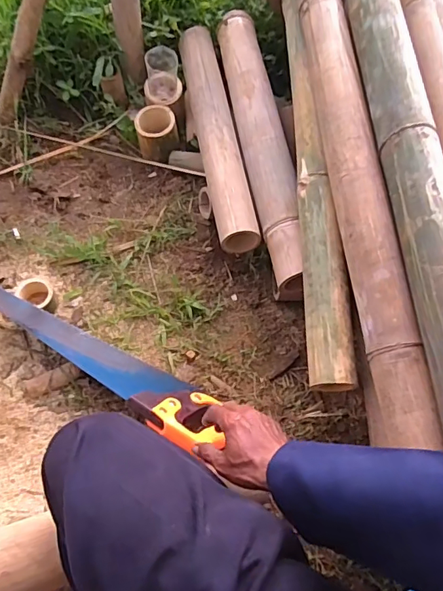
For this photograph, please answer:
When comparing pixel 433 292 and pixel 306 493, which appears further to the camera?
pixel 433 292

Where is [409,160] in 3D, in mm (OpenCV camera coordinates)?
(243, -174, 608)

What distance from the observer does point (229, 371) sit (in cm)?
81.1

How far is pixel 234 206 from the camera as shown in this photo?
0.795 meters

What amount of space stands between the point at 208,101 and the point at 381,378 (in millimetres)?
616

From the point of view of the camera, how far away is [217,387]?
785 millimetres

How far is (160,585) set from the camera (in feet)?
1.354

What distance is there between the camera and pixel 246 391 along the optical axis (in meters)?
0.795

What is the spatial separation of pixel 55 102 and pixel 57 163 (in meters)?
0.160

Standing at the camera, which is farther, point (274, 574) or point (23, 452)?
point (23, 452)

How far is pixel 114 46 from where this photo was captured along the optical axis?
0.984 metres

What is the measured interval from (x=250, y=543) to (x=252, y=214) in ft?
1.739

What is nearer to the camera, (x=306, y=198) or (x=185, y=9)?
(x=306, y=198)

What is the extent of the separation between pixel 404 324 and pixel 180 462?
0.310 meters

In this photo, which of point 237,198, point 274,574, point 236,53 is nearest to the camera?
point 274,574

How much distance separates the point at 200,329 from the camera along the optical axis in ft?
2.729

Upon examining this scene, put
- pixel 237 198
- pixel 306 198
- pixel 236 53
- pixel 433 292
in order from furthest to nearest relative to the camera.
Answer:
pixel 236 53
pixel 237 198
pixel 306 198
pixel 433 292

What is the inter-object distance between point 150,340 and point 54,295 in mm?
185

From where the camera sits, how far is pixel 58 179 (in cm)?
95.1

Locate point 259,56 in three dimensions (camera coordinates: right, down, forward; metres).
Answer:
(0.074, -0.471, 0.926)

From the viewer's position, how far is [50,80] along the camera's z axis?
1.009m

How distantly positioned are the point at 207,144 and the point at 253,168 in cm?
10.1

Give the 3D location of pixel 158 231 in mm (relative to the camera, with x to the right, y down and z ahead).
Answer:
(-122, -123, 903)
